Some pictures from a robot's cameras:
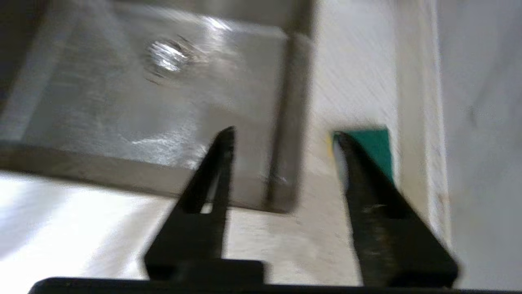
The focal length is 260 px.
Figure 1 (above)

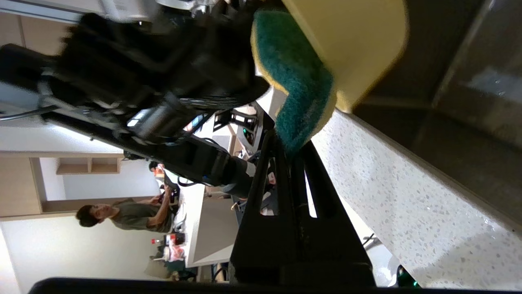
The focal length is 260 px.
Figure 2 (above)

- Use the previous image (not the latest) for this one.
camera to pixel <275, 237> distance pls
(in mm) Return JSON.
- {"result_mm": 237}
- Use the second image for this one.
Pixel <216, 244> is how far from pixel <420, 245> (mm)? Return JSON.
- {"result_mm": 1657}
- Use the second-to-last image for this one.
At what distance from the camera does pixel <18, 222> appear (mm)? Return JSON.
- {"result_mm": 219}
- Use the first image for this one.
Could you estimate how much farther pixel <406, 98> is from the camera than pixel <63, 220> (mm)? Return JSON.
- {"result_mm": 63}
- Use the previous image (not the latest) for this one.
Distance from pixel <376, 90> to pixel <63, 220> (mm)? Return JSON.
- {"result_mm": 331}
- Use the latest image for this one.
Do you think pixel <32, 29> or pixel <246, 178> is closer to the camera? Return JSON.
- {"result": "pixel <246, 178>"}
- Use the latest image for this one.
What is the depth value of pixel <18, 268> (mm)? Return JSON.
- {"result_mm": 3140}
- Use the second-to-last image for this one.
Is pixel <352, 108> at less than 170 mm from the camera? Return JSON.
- {"result": false}
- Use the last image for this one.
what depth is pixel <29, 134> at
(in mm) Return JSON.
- {"result_mm": 2645}
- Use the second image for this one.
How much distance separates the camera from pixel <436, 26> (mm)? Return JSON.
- {"result_mm": 380}
